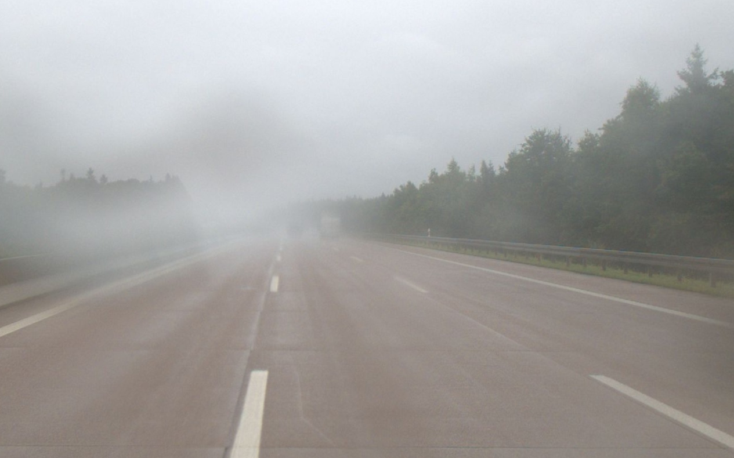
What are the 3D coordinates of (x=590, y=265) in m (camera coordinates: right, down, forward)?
(7.73, 1.19, 32.92)

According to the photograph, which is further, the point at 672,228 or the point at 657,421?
the point at 672,228

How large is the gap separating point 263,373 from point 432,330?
14.7 ft

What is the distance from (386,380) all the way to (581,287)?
14.9 metres

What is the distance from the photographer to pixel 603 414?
7726mm

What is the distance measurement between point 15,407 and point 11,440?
1.27 meters

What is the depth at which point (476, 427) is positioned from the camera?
23.5 feet

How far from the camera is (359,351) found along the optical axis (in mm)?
11250

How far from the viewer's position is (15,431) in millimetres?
6688

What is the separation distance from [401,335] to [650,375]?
391 cm

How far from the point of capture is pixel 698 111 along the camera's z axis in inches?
2380

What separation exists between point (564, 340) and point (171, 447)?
7.50 m

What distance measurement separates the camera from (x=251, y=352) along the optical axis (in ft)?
35.7

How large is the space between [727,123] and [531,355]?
51.0 meters

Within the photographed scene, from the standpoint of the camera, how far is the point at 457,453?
637cm

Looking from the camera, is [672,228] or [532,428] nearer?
[532,428]

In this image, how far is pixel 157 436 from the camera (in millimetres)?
6623

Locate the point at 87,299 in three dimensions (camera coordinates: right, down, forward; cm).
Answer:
(-546, 131, 1805)

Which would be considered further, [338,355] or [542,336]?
[542,336]

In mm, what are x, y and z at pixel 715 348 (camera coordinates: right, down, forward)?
(4460, 1460, 12269)

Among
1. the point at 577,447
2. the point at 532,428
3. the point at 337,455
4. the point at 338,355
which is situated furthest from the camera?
the point at 338,355

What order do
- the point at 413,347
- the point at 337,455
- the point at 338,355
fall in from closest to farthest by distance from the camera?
the point at 337,455 < the point at 338,355 < the point at 413,347

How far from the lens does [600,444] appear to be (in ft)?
22.0
